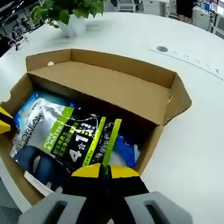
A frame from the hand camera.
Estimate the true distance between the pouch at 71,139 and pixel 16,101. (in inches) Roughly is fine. 8 in
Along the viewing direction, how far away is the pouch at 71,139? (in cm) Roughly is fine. 14 cm
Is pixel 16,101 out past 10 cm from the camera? yes
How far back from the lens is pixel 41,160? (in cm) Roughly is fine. 13 cm
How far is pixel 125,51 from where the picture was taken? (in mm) 350 mm
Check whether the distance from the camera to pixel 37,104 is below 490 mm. yes
